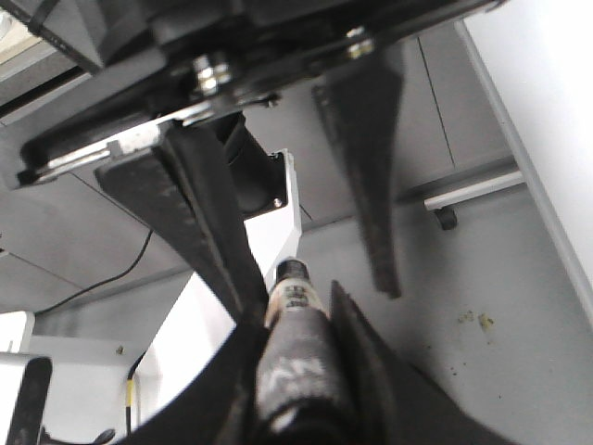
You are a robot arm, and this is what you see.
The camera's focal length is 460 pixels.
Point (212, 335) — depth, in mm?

about 533 millimetres

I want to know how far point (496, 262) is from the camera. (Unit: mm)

about 1150 millimetres

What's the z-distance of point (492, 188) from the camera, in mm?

about 1180 millimetres

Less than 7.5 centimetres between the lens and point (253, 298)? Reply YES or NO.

NO

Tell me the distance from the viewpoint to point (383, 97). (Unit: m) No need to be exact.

about 0.14 metres

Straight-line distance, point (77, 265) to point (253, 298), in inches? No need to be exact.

about 57 inches

